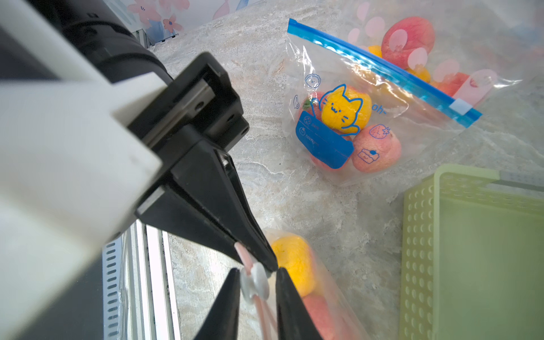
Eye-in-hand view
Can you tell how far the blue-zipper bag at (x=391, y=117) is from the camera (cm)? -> 22.3 cm
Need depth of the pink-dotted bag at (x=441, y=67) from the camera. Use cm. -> 24.7 cm
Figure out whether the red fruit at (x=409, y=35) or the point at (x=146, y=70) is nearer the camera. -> The point at (x=146, y=70)
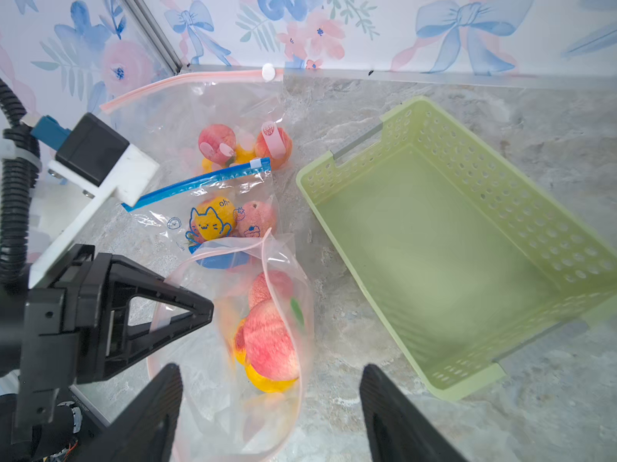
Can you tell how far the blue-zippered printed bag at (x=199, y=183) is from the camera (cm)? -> 33.6 cm
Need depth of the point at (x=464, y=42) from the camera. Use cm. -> 46.6 cm
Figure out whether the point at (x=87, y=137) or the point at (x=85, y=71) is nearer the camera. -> The point at (x=87, y=137)
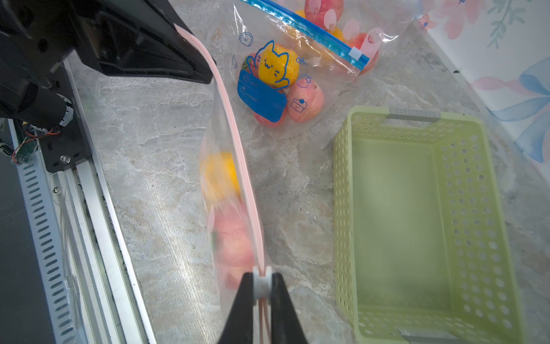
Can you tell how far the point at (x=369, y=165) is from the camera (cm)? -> 38.6 cm
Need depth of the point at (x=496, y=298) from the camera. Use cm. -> 28.2 cm
